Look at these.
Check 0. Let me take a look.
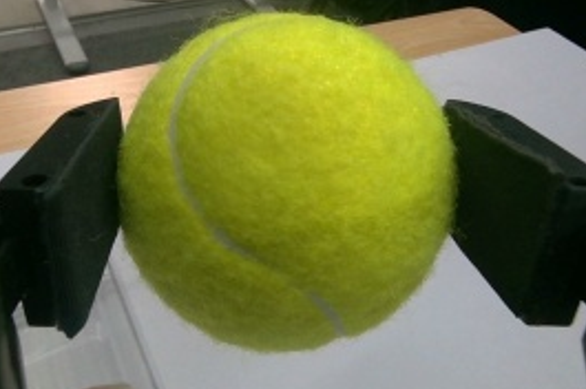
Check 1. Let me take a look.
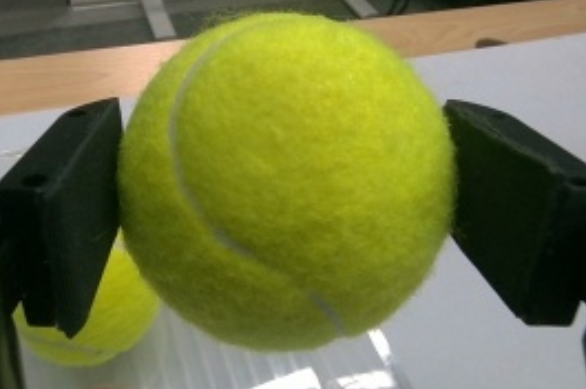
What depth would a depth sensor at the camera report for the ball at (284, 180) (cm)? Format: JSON {"result_cm": 8.4}
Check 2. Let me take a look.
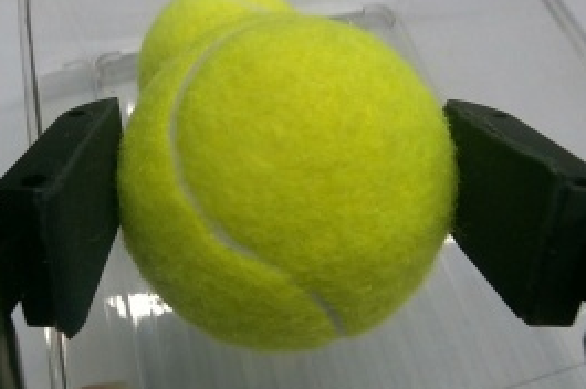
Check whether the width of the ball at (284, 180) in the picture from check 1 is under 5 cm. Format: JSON {"result": false}
